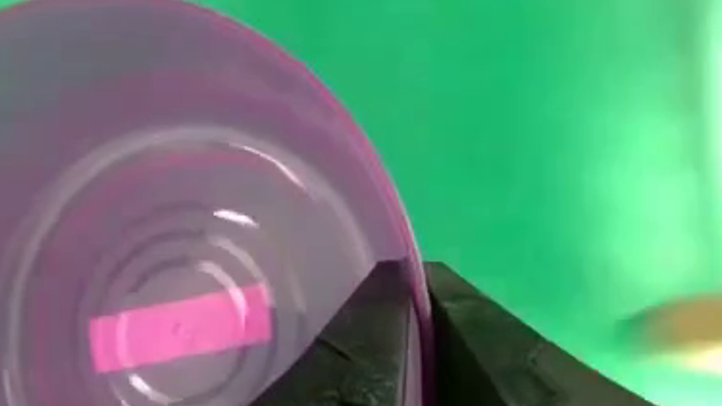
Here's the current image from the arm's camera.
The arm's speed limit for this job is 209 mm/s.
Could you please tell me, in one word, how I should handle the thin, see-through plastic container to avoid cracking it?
Gently

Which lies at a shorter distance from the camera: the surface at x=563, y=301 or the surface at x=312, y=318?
The surface at x=312, y=318 is closer.

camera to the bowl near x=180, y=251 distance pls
Close to 13.1 cm.

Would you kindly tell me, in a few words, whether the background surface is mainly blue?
No, it's green.

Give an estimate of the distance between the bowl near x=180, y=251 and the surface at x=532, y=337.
8.1 cm

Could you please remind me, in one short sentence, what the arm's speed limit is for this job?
The arm's speed limit is 209 mm/s.

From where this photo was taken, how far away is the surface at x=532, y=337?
7.6 cm from the camera.

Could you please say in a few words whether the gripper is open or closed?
Closed, on the rim.

